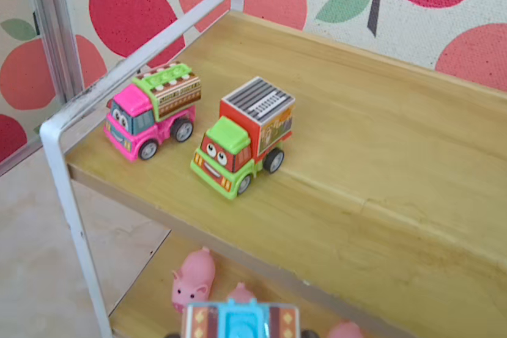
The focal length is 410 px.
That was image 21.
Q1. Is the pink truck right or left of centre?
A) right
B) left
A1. B) left

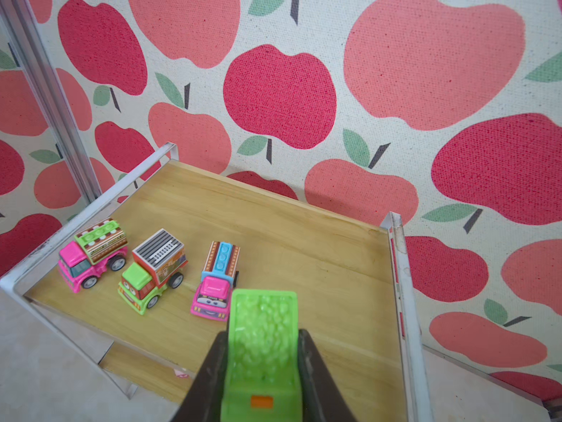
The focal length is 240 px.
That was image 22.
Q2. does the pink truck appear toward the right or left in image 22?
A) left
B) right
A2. A) left

